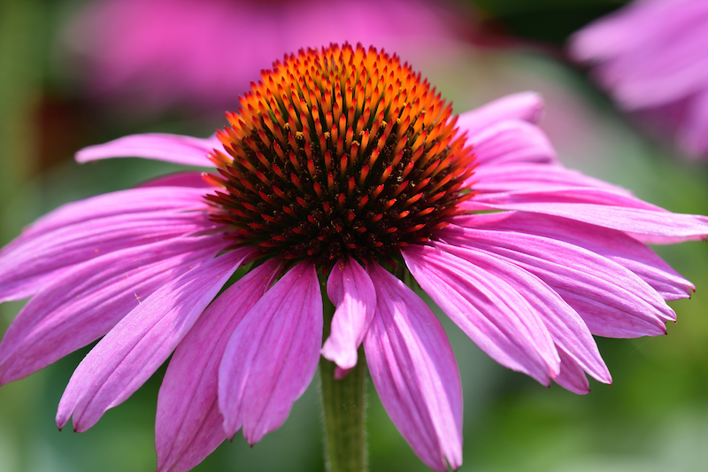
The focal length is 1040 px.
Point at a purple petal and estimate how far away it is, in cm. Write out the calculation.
Location: (578, 280)
Edges: (450, 225), (673, 319)
Apparent size = √((673 - 450)² + (319 - 225)²) = 242 px
Actual size ≈ 2.8 cm
Distance = focal length × actual size / apparent size = 1040 × 2.8 / 242 = 12.0 cm
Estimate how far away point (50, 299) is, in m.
0.130
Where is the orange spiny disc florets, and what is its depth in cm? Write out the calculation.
Location: (340, 158)
Edges: (207, 177), (465, 140)
Apparent size = √((465 - 207)² + (177 - 140)²) = 261 px
Actual size ≈ 3.5 cm
Distance = focal length × actual size / apparent size = 1040 × 3.5 / 261 = 13.9 cm
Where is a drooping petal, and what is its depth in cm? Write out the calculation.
Location: (593, 243)
Edges: (457, 217), (694, 288)
Apparent size = √((694 - 457)² + (288 - 217)²) = 247 px
Actual size ≈ 3.1 cm
Distance = focal length × actual size / apparent size = 1040 × 3.1 / 247 = 13.1 cm
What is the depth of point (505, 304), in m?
0.117
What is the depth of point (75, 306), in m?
0.128
